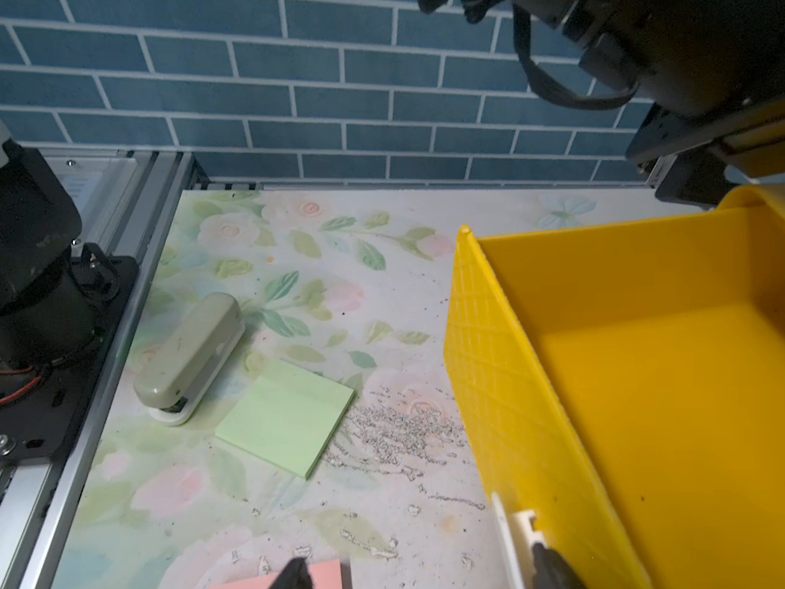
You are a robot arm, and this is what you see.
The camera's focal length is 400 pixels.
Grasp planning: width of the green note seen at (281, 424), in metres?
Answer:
0.077 metres.
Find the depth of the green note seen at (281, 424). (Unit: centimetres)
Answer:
31.0 centimetres.
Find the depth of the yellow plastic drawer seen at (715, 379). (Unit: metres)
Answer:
0.179 metres.
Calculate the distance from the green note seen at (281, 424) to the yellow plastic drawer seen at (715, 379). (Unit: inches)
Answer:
10.8 inches.
